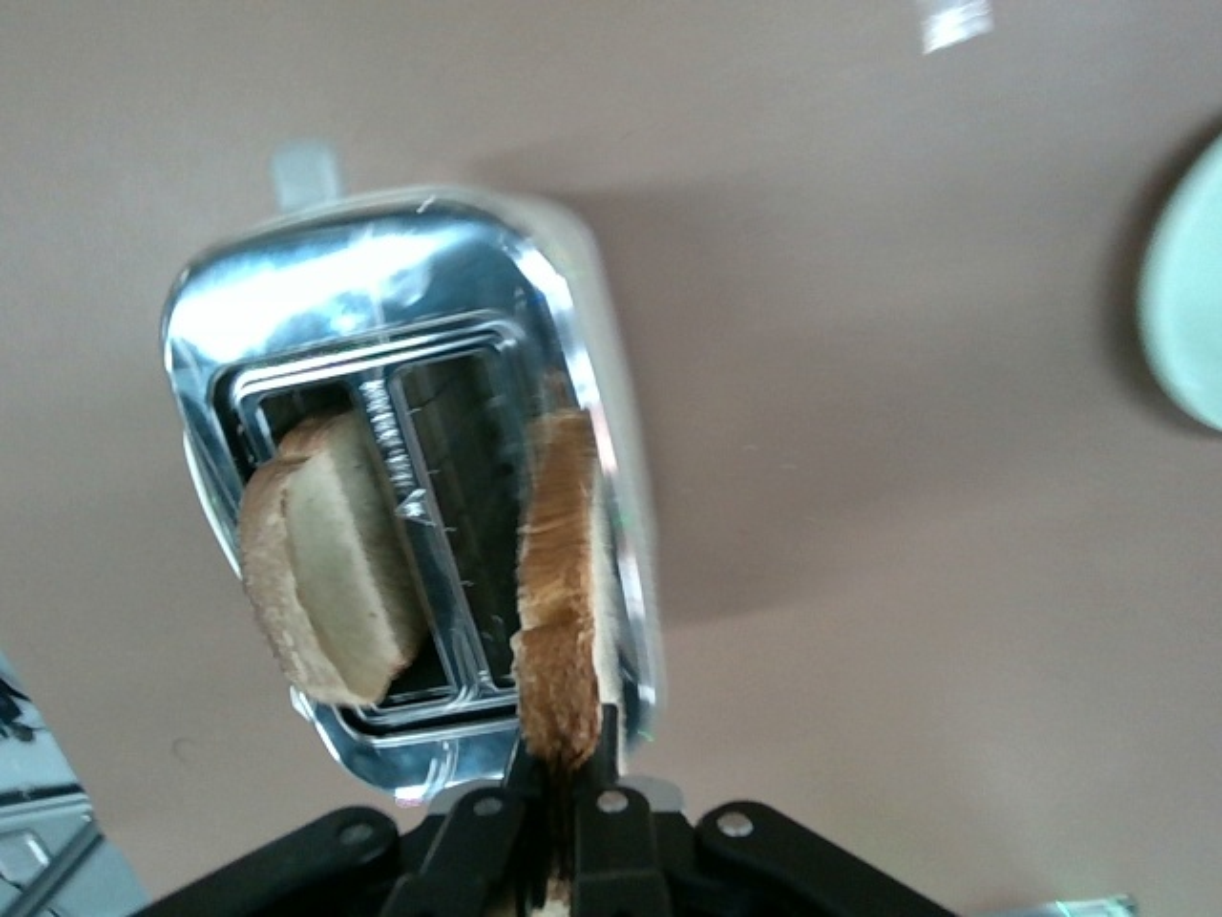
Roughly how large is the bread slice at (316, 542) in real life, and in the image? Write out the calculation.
Actual size: about 10.2 cm
Edge pixels: (285, 438), (366, 703)
Size in pixels = sqrt((366 - 285)^2 + (703 - 438)^2) = 277 px
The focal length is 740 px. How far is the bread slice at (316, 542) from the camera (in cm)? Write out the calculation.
Distance = focal length * actual size / size in pixels = 740 * 10.2 / 277 = 27.2 cm
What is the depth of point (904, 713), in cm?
52.3
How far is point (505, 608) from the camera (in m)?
0.302
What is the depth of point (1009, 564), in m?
0.481
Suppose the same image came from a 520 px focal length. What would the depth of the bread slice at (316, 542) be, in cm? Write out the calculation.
Distance = focal length * actual size / size in pixels = 520 * 10.2 / 277 = 19.1 cm
